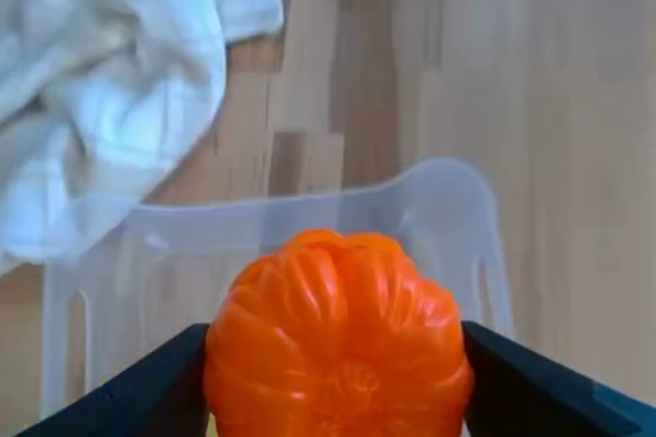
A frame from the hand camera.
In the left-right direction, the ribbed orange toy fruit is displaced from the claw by 2 millimeters to the left.
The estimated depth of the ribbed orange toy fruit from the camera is 87 millimeters.
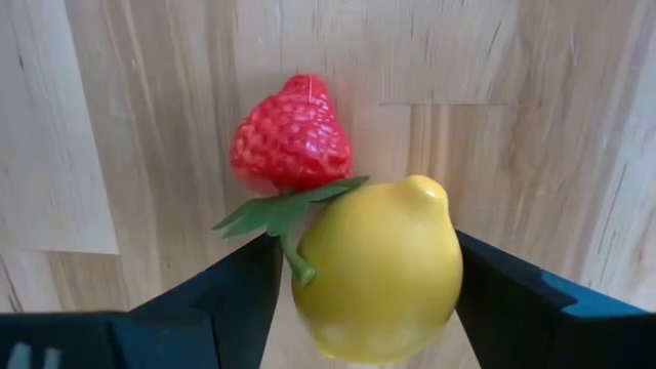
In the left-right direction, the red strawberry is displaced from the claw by 20 millimeters to the left.
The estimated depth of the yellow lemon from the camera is 75 millimeters.
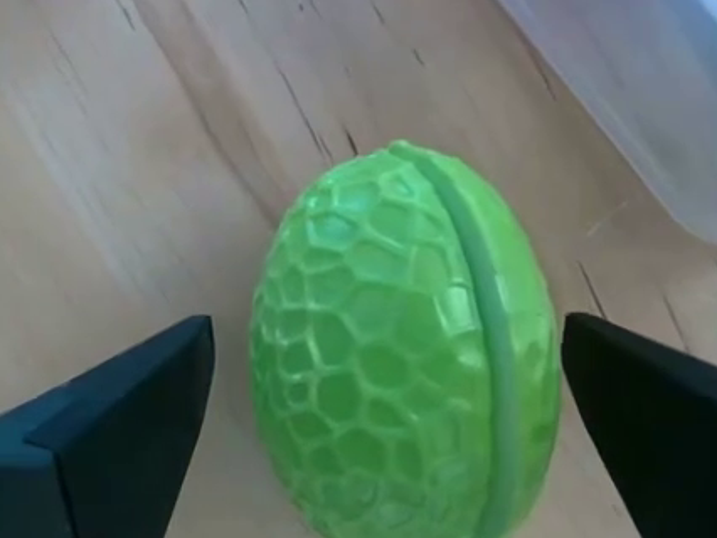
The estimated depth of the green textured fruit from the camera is 72 millimeters.
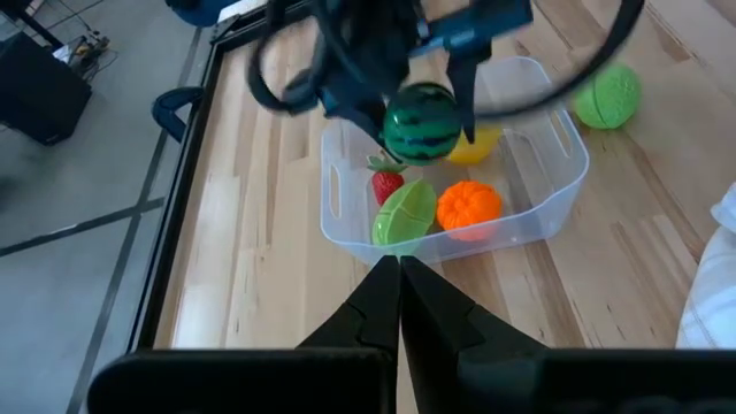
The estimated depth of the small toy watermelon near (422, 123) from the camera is 253 millimeters.
